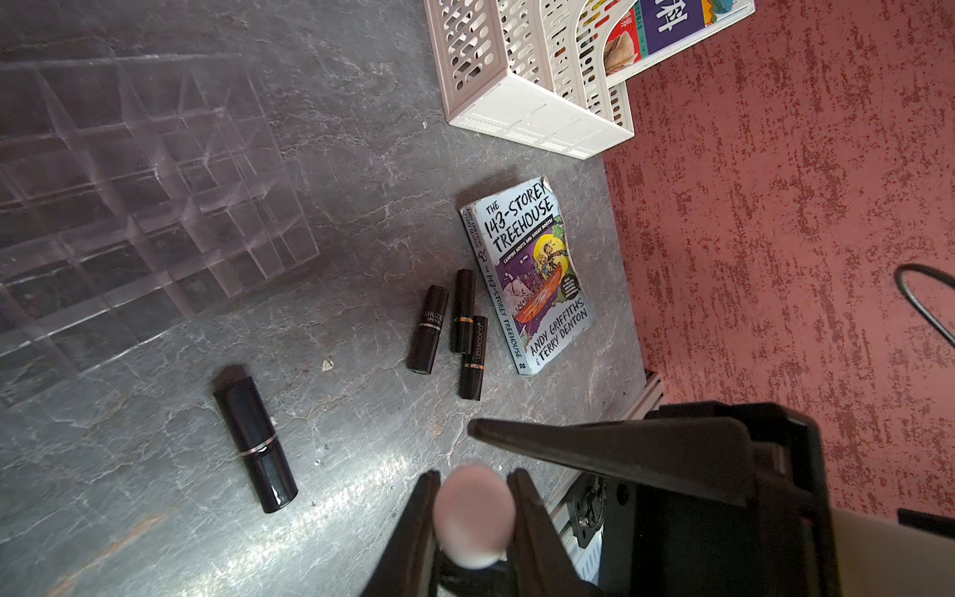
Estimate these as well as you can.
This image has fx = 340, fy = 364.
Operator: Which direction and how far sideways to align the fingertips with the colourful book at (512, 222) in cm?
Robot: Right 4.5cm.
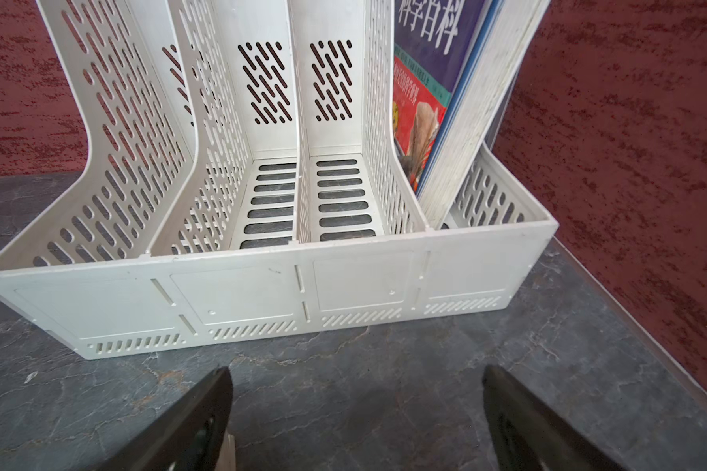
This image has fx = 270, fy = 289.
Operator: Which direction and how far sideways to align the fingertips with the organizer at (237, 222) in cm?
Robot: Left 12.7cm.
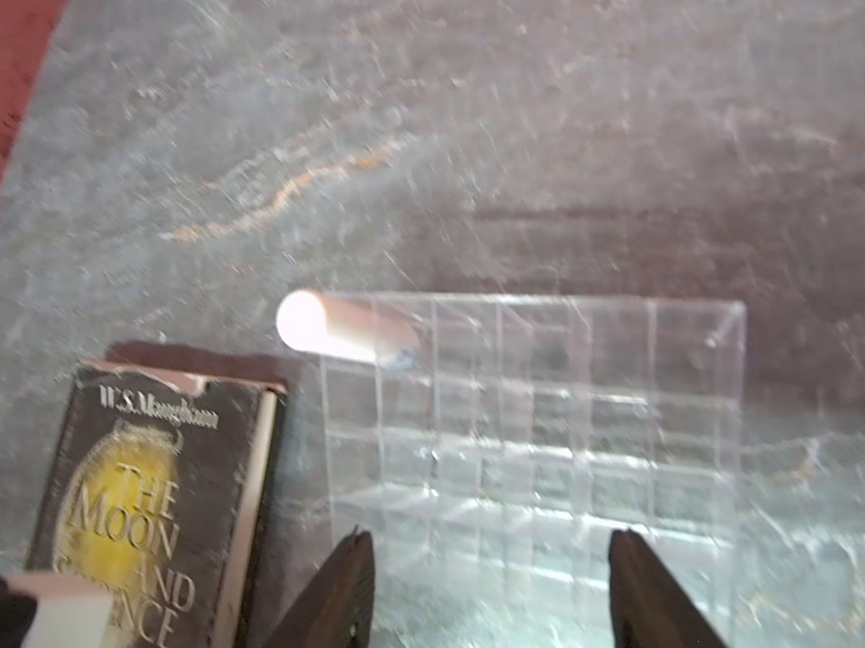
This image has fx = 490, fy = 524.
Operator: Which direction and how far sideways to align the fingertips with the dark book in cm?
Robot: Left 17.5cm.
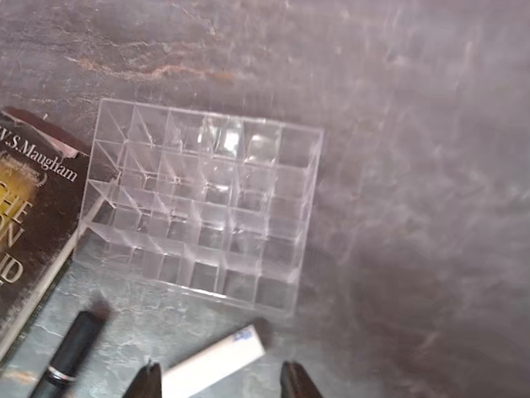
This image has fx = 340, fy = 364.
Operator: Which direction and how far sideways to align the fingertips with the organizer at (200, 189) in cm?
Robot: Left 1.4cm.
